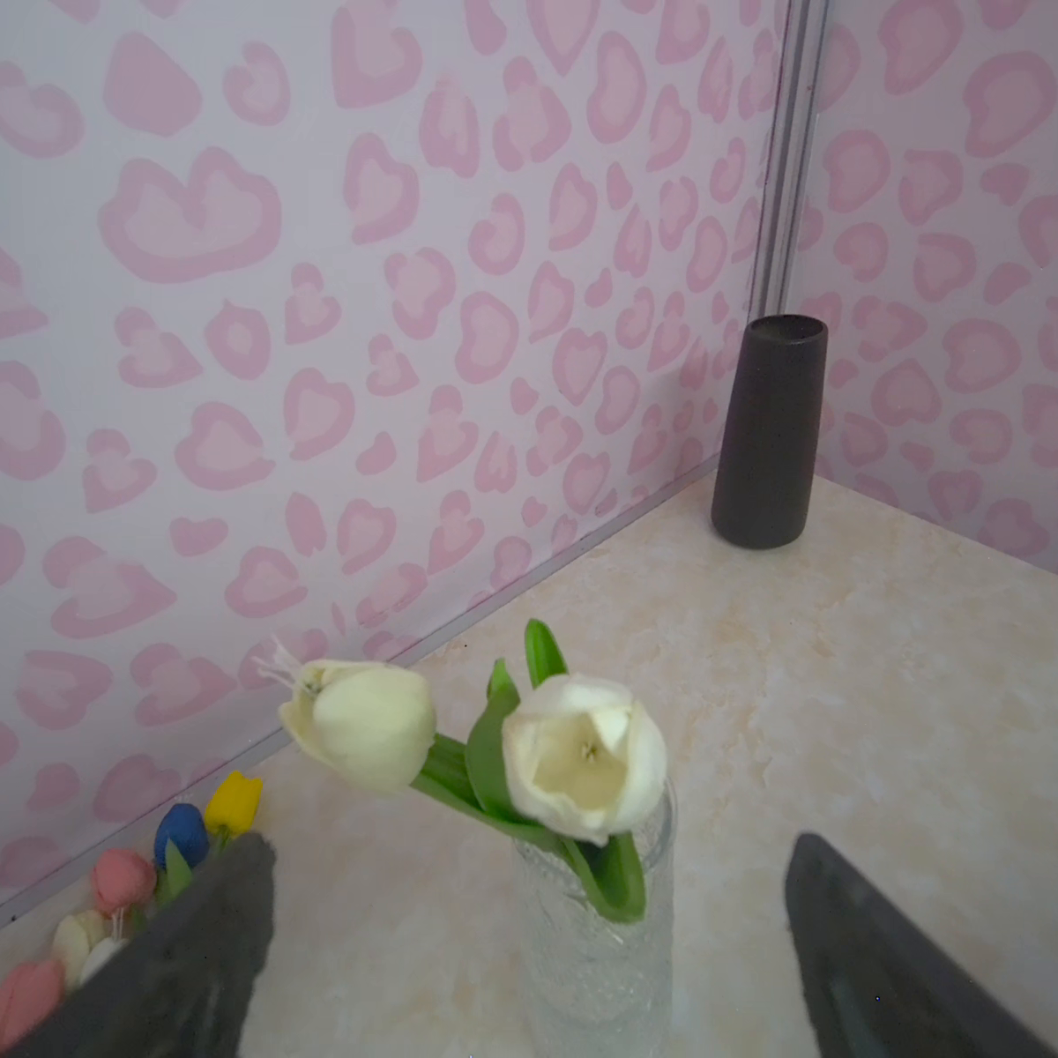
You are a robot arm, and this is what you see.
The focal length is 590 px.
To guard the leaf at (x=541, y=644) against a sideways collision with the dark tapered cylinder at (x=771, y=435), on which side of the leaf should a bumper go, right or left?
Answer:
right
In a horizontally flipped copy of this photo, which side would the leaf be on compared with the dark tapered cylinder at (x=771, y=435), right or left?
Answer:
right
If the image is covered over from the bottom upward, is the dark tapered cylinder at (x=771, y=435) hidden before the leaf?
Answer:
no
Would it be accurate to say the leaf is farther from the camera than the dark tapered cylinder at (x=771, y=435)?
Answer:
no
